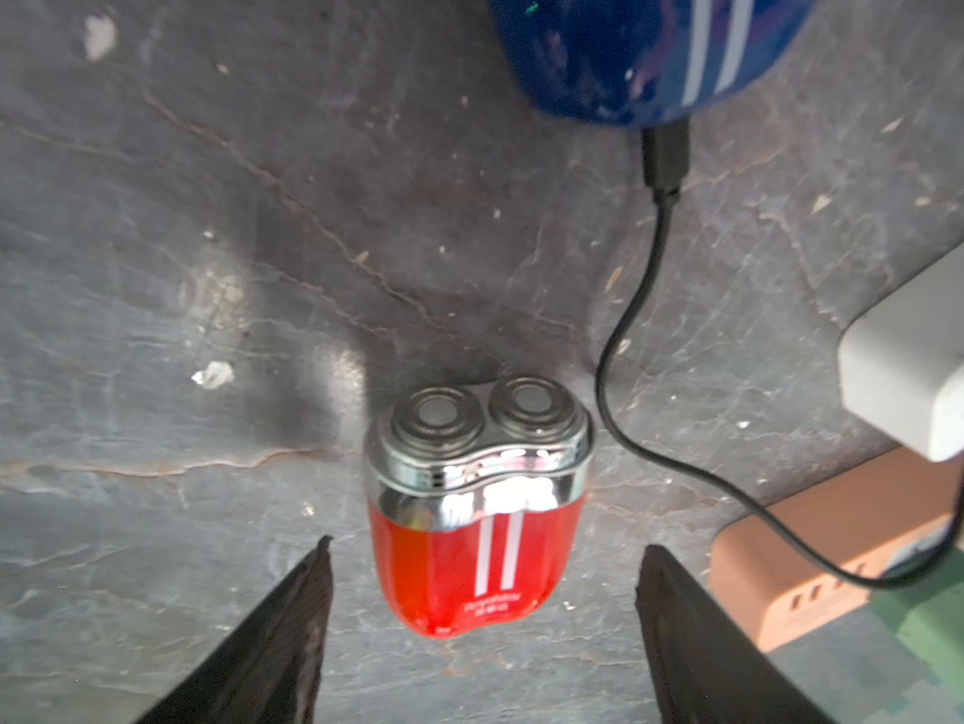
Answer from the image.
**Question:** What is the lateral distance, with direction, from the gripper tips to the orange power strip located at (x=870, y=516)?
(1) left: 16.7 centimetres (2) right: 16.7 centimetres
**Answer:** 2

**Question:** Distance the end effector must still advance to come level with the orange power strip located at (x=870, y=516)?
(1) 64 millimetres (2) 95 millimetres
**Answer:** 1

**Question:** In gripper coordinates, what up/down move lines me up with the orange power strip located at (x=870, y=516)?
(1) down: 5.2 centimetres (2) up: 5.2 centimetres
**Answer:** 1

